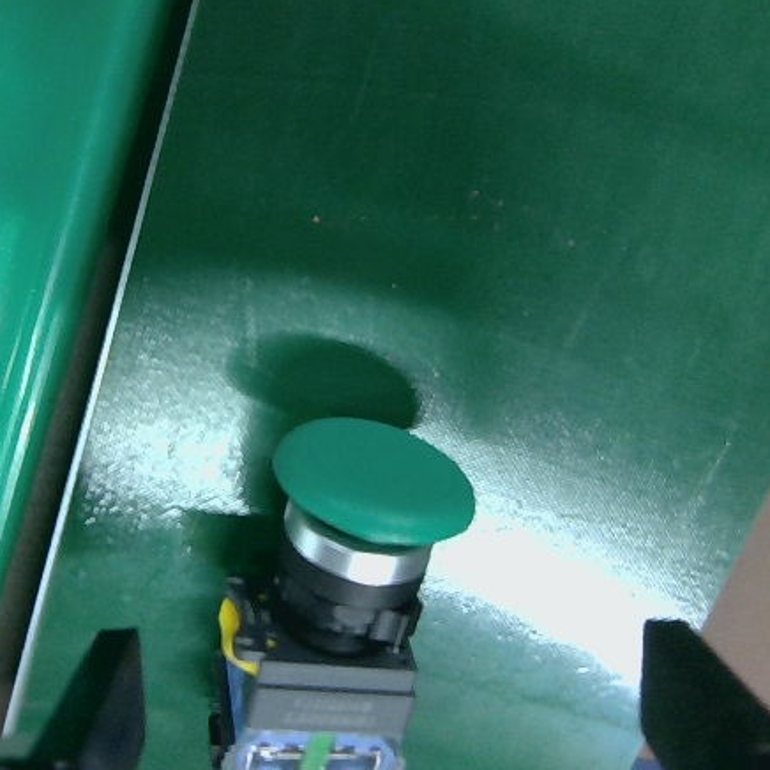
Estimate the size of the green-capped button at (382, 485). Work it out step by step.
Real size ≈ 3.8 cm
Opposite edges: (286, 437), (465, 527)
Apparent size = √((465 - 286)² + (527 - 437)²) = 200 px
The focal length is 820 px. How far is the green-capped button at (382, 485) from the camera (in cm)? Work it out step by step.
Distance = focal length · real size / apparent size = 820 · 3.8 / 200 = 15.6 cm
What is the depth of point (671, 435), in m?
0.180
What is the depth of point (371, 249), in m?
0.158
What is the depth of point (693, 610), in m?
0.193
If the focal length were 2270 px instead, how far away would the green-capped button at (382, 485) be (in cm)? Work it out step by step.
Distance = focal length · real size / apparent size = 2270 · 3.8 / 200 = 43.1 cm
